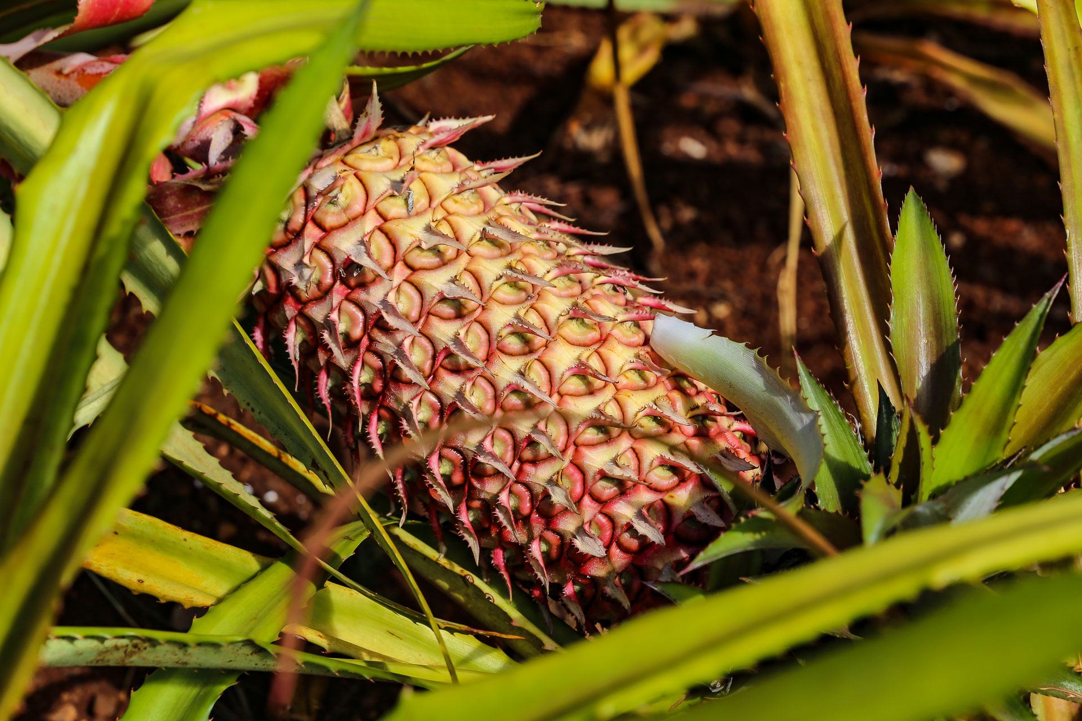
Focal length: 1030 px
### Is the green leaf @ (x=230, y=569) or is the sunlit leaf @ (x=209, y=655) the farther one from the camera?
The green leaf.

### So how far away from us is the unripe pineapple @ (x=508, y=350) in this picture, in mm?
332 mm.

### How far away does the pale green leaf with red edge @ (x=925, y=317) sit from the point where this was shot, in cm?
31.2 cm.

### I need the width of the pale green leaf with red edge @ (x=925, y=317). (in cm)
2.0 cm.

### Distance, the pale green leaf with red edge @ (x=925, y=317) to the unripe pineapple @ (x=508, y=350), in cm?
12.9 cm.

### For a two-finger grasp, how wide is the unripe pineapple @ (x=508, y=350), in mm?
102 mm.

